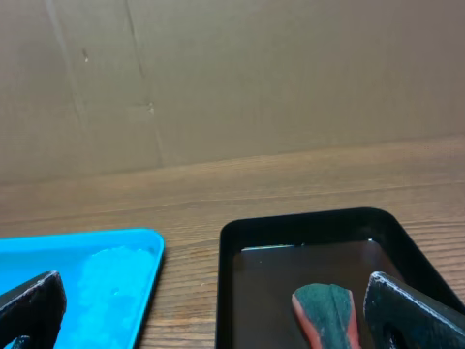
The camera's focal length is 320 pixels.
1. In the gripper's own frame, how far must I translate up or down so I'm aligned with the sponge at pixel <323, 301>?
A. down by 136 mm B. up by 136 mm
A. down by 136 mm
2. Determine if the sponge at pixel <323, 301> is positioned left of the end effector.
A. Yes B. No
B. No
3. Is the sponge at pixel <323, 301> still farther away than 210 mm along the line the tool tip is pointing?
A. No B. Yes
A. No
